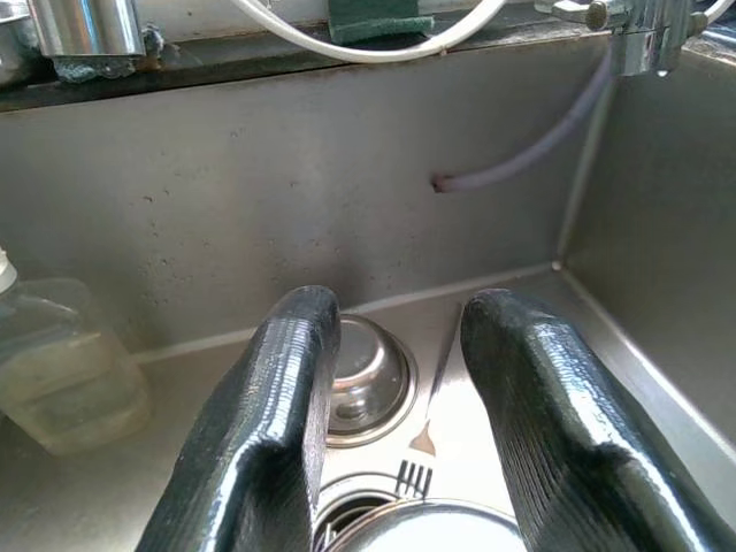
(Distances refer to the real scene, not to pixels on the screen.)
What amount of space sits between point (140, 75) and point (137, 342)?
22.4 centimetres

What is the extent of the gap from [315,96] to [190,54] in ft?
0.269

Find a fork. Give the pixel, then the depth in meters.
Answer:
[419,443], 0.344 meters

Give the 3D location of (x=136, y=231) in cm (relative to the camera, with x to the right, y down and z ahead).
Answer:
(-17.1, -3.3, 33.4)

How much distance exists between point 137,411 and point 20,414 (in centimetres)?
7.4

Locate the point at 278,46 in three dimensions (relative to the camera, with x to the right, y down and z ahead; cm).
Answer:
(-5.9, -14.8, 29.1)

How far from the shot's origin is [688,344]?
33.9 centimetres

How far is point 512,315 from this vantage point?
0.260ft

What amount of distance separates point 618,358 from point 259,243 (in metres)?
0.315

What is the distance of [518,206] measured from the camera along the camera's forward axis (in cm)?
41.2

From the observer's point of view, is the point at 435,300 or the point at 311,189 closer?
the point at 311,189

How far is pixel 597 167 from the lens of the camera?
15.28 inches

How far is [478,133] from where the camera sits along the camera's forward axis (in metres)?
0.356

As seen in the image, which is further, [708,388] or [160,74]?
[708,388]

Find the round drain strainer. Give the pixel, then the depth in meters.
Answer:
(362, 380), 0.349 meters

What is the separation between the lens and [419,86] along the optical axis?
32.1cm

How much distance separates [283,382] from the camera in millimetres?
63

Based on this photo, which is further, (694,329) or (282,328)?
(694,329)

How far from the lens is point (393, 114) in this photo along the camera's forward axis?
329mm

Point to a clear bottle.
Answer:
[56,367]
